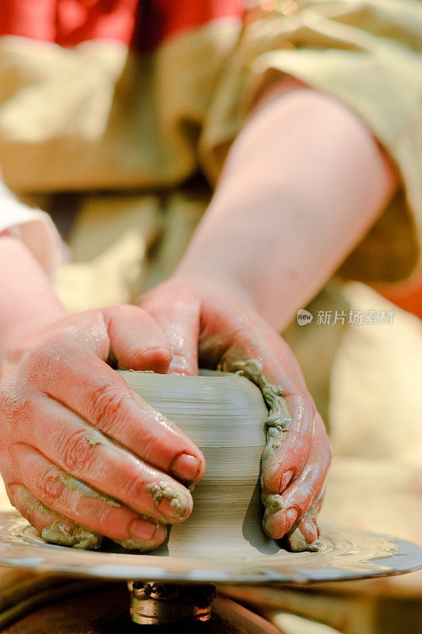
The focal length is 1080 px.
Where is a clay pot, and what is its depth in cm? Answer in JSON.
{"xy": [226, 458], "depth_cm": 64.9}
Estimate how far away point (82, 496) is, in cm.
61.6
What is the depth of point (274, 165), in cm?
93.1
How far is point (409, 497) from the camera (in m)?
0.931
